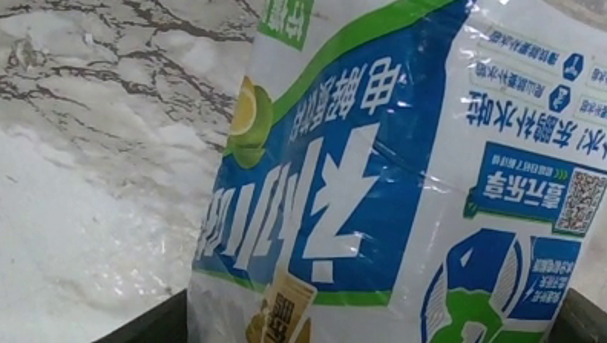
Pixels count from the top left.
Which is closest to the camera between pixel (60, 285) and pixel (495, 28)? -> pixel (495, 28)
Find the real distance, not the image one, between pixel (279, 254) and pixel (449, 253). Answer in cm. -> 2.6cm
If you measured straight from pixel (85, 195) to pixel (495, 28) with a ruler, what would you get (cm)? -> 12.4cm
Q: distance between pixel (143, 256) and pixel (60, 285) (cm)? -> 2.4cm
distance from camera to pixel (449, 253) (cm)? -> 9.5cm
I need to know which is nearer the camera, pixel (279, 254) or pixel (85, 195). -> pixel (279, 254)
